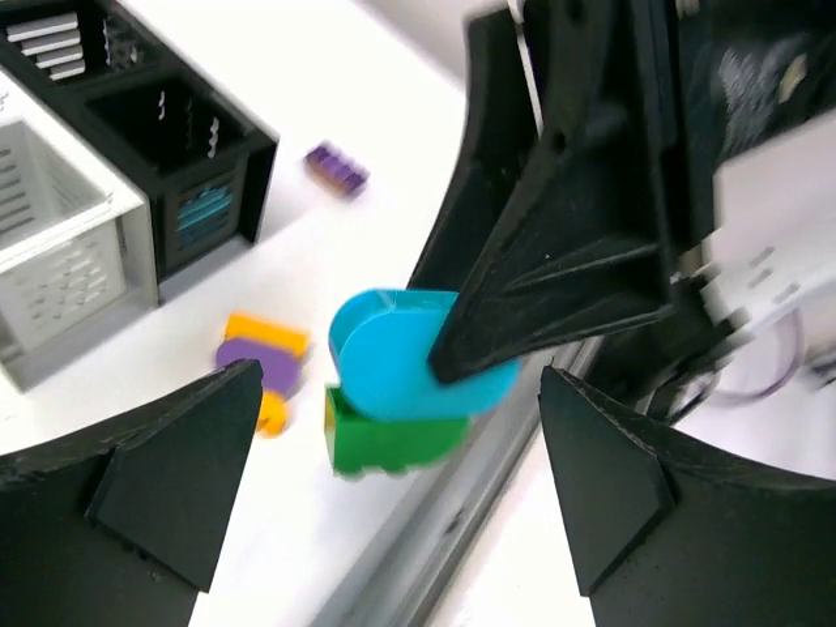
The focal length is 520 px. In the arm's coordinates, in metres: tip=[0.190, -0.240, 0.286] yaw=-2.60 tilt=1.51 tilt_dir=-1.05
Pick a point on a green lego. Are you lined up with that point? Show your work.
Green lego: at (361, 443)
Spot straight below the gripper: (368, 411)
Gap right in the picture ≈ 0.003 m
Gap up in the picture ≈ -0.004 m
Picture right, in the arm's axes = (cos(yaw), sin(yaw)) = (cos(-2.60), sin(-2.60)) = (-0.857, -0.516)
Picture up, in the arm's axes = (-sin(yaw), cos(yaw)) = (0.516, -0.857)
Move = gap right × picture right + gap up × picture up = 0.003 × (-0.857, -0.516) + (-0.004) × (0.516, -0.857) = (-0.005, 0.002) m
New position = tip + move = (0.190, -0.240) + (-0.005, 0.002) = (0.185, -0.238) m
Length of the move = √((-0.005)² + 0.002²) = 0.005 m
Lined up (within 0.02 m)? 0.005 < 0.02, so yes
